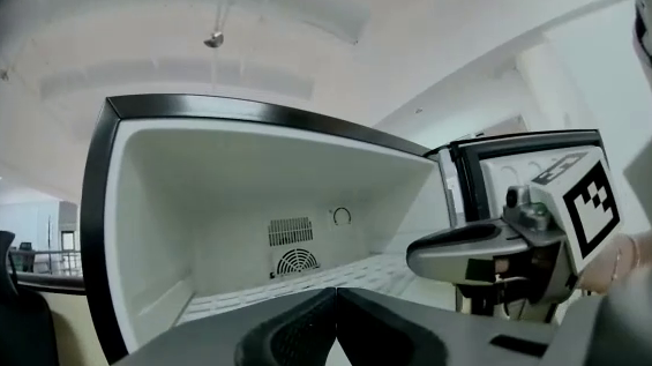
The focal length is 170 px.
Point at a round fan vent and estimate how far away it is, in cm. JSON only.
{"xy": [297, 259], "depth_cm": 31.8}
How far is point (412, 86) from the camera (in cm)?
144.2
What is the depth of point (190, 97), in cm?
9.0
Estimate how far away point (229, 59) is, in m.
1.680
